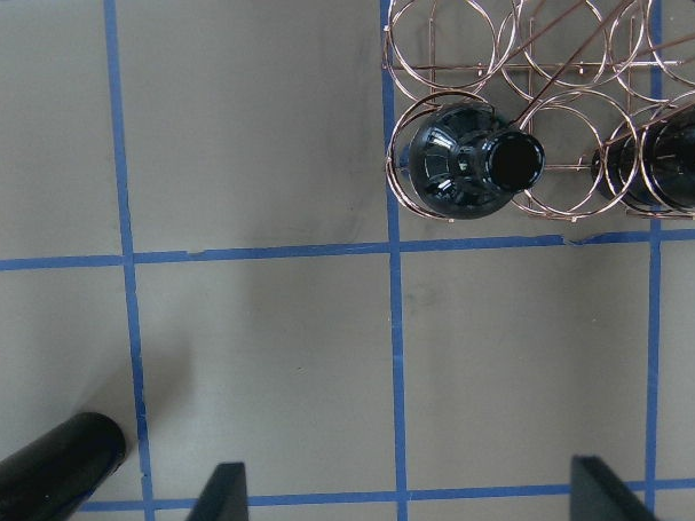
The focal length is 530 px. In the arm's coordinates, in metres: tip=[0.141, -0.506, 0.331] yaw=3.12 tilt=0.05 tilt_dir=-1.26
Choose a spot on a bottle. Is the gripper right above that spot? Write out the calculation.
Bottle: pixel (463, 183)
Where the gripper would land: (385, 320)
Error right in the picture ≈ 0.041 m
Error up in the picture ≈ 0.102 m
Picture right, in the arm's axes = (cos(yaw), sin(yaw)) = (cos(3.12), sin(3.12)) = (-1.000, 0.022)
Picture up, in the arm's axes = (-sin(yaw), cos(yaw)) = (-0.022, -1.000)
Move = error right × picture right + error up × picture up = 0.041 × (-1.000, 0.022) + 0.102 × (-0.022, -1.000) = (-0.043, -0.101) m
Target = tip + move = (0.141, -0.506) + (-0.043, -0.101) = (0.098, -0.607) m
Distance to move = √((-0.043)² + (-0.101)²) = 0.110 m
Lined up (within 0.02 m)? 0.110 ≥ 0.02, so no
